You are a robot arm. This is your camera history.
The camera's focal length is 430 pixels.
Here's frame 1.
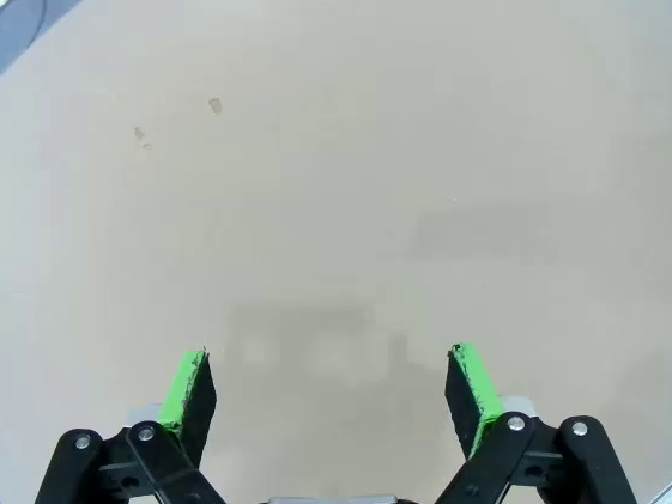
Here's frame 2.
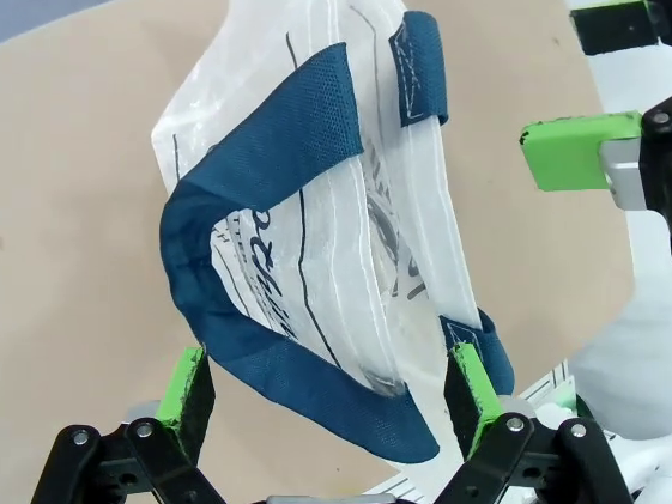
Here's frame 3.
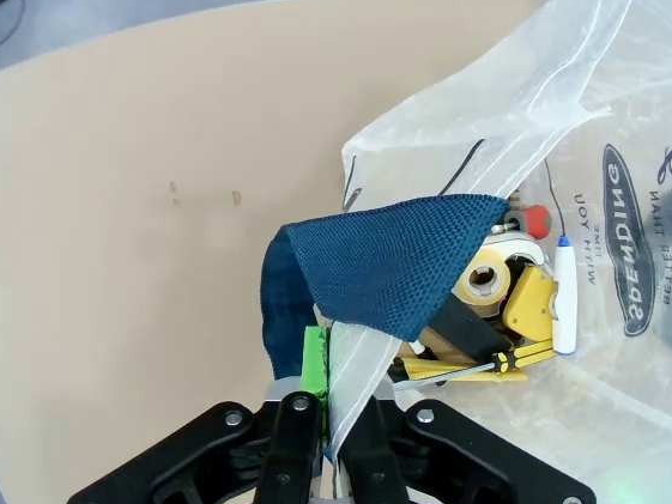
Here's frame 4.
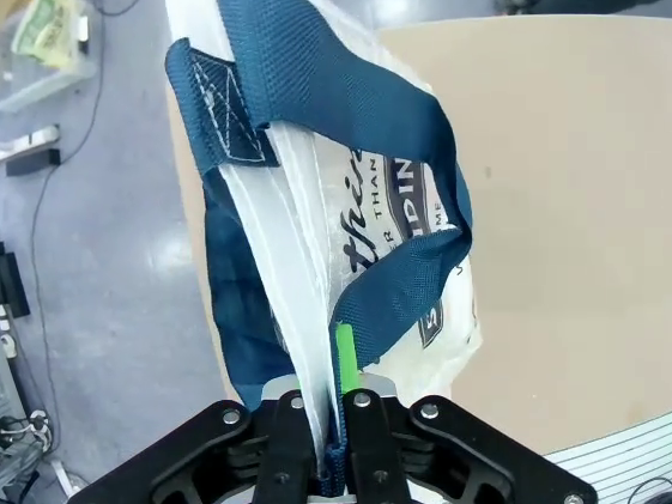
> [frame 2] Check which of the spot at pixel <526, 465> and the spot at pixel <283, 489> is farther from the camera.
Looks like the spot at pixel <283, 489>.
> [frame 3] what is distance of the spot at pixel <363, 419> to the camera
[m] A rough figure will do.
0.11 metres, roughly.
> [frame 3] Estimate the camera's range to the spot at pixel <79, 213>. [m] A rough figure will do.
Maybe 0.36 metres.
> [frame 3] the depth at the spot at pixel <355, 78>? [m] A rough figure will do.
That's 0.39 metres.
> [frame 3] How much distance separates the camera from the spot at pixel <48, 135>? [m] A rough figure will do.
Estimated at 0.36 metres.
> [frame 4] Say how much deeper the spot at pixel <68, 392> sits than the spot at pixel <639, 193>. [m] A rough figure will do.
The spot at pixel <68, 392> sits 1.08 metres further back.
